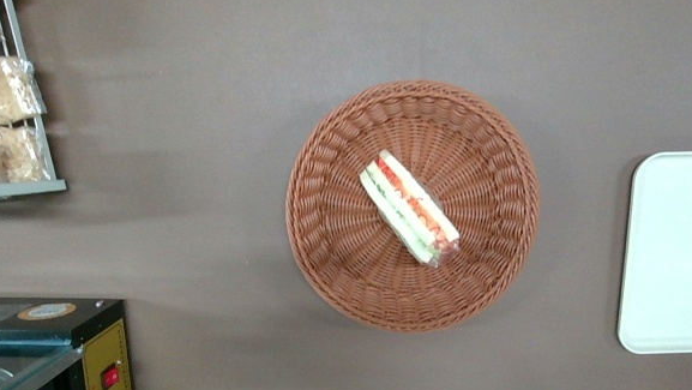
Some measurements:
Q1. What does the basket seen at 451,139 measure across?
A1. 28.9 cm

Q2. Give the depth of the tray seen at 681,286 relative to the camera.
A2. 60.9 cm

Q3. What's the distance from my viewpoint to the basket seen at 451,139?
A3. 56.0 cm

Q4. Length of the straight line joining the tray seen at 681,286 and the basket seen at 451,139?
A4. 36.5 cm

